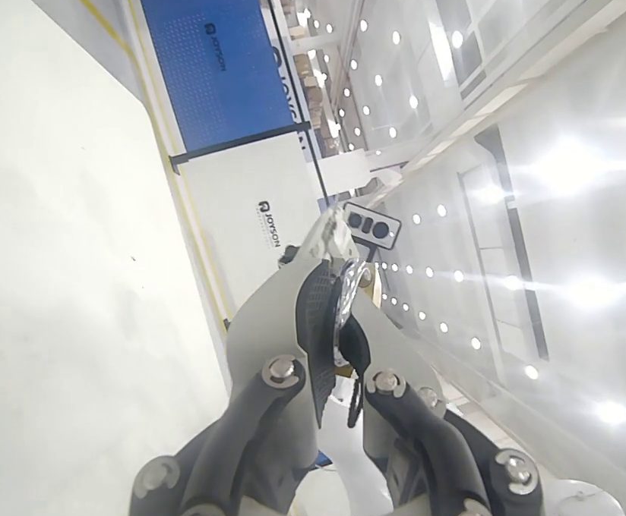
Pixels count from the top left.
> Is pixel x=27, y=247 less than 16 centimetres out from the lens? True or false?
false
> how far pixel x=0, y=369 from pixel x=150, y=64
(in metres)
3.377 metres
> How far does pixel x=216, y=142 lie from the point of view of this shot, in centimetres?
308.4 centimetres
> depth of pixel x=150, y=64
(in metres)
3.034 metres
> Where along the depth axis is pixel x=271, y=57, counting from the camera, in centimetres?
302.6 centimetres
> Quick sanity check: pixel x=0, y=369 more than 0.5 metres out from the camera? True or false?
false
